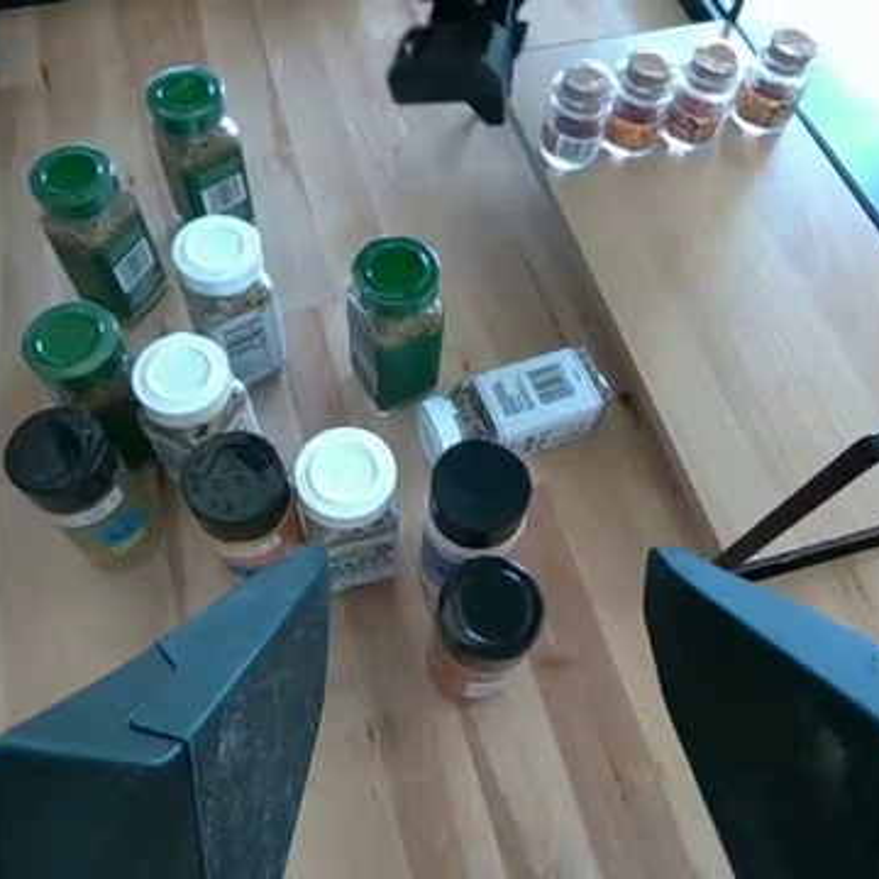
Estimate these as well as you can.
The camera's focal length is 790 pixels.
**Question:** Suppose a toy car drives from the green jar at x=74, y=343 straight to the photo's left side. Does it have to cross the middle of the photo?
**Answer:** No.

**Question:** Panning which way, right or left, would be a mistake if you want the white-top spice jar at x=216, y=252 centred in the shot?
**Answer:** Right.

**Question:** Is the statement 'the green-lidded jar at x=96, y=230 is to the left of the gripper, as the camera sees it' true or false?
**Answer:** True.

